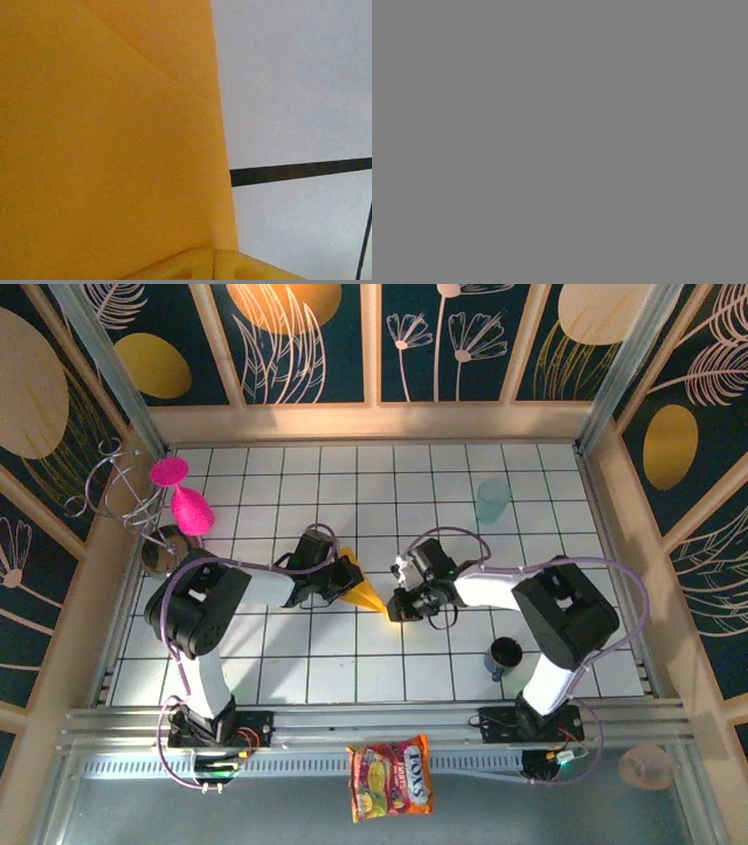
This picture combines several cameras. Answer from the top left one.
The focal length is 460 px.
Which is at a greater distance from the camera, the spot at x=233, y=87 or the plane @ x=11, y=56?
I think the spot at x=233, y=87.
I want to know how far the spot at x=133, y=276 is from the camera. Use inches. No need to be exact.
3in or so.
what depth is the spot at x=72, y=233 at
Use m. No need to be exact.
About 0.07m.
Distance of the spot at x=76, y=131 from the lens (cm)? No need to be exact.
Approximately 7cm.
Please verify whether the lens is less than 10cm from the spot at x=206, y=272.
Yes.
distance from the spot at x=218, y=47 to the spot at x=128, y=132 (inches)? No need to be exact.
Just about 1in.
